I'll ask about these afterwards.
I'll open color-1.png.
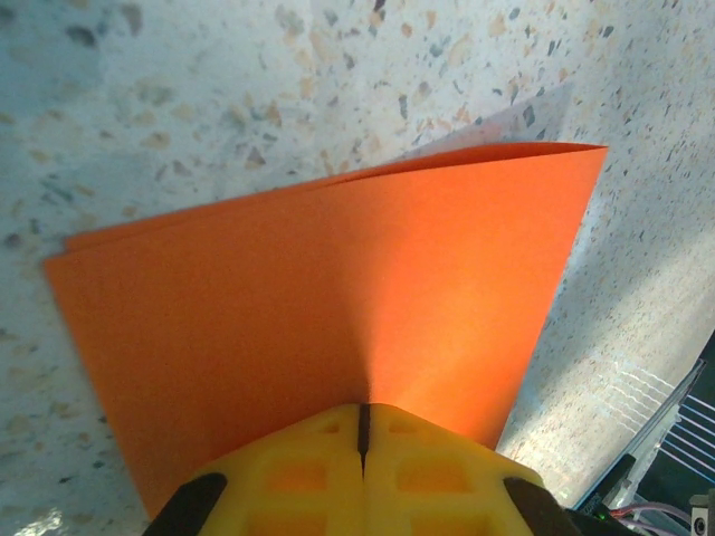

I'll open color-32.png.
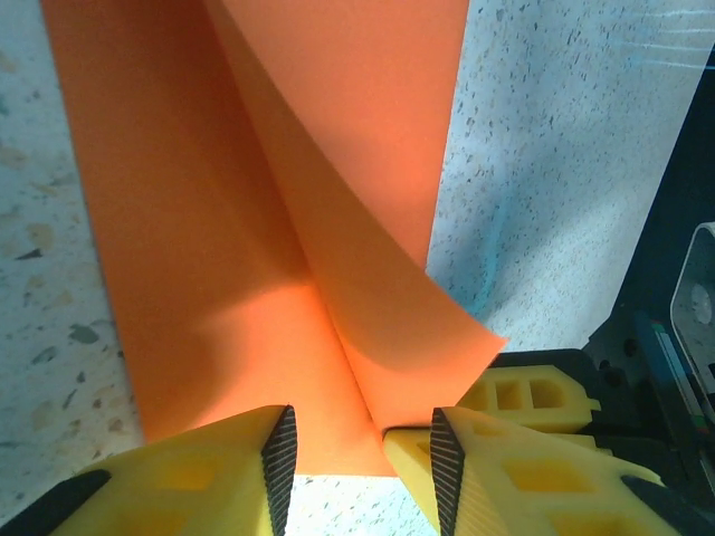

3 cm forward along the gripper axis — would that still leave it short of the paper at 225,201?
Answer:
no
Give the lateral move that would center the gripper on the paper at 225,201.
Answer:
left 2.7 cm
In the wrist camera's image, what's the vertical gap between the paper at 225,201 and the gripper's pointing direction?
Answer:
up 4.6 cm
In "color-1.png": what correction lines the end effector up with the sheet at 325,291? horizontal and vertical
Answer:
left 0.6 cm, up 3.8 cm
